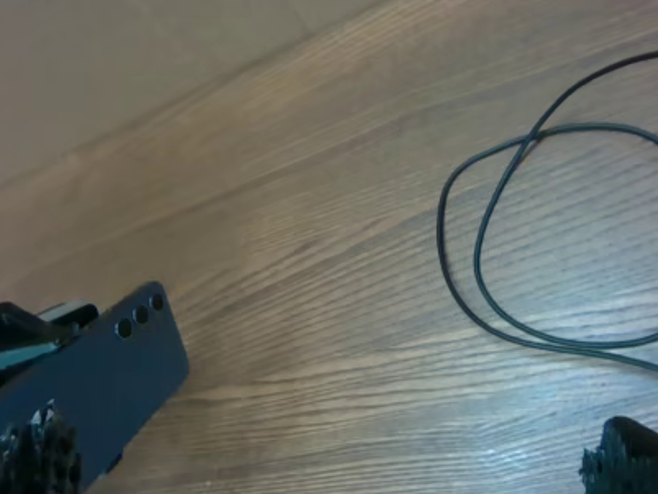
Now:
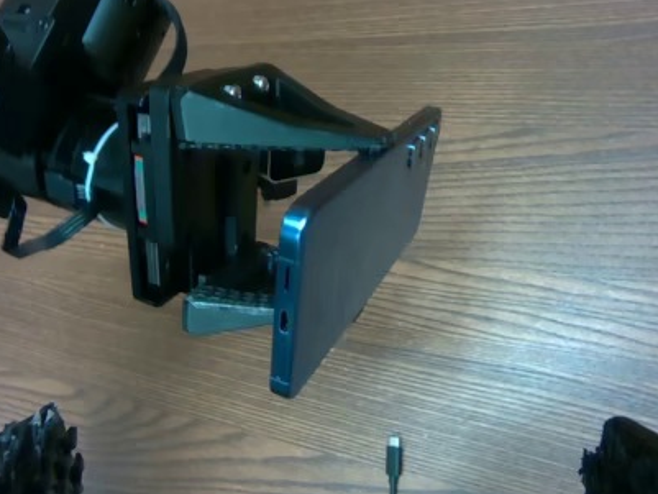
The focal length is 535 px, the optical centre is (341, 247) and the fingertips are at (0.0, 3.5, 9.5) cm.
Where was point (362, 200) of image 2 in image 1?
[49, 385]
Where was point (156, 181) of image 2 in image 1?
out of view
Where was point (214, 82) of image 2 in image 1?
out of view
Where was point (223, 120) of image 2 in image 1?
out of view
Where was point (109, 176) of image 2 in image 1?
out of view
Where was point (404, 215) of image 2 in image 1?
[151, 368]
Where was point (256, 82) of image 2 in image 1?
out of view
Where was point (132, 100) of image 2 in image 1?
out of view
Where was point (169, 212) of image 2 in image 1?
out of view
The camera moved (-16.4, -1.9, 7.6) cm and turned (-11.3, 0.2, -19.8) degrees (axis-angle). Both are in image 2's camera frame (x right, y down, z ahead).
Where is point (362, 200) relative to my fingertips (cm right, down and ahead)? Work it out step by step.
Match in image 1: (49, 385)
Lens distortion: small
Without the rotation = (49, 385) rotated by (11.3, -0.2, 19.8) degrees = (39, 174)
Disparity in x = 39 - 362 = -323 px
Pixels from centre = 39 - 341 = -302 px
Depth = (focal length × move right - pixels from centre × move ahead) / disparity = (535 × (-16.4) - (-302) × 7.6) / (-323) = (-8774 - (-2295.2)) / (-323) = -6478.8 / (-323) = 20.1 cm
Right of the camera = (x - centre x) × depth / focal length = (362 - 341) × 20.1 / 535 = 0.8 cm
Down from the camera = (y - centre y) × depth / focal length = (200 - 247) × 20.1 / 535 = -1.8 cm
From the fingertips = (right, down, depth) - fingertips = (0.8, -1.8, 20.1) - (0.0, 3.5, 9.5) = (0.8, -5.3, 10.6) cm
If I closed now, would that point be between the fingertips? no
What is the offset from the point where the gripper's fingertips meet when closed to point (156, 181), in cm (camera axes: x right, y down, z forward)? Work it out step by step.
Match in image 1: out of view, so can't triangulate
Depth ≈ 21.4 cm
Right of the camera = (x - centre x) × depth / focal length = (156 - 341) × 21.4 / 535 = -7.4 cm
Down from the camera = (y - centre y) × depth / focal length = (181 - 247) × 21.4 / 535 = -2.6 cm
From the fingertips = (right, down, depth) - fingertips = (-7.4, -2.6, 21.4) - (0.0, 3.5, 9.5) = (-7.4, -6.1, 11.9) cm
If I closed now, would that point be between the fingertips? no
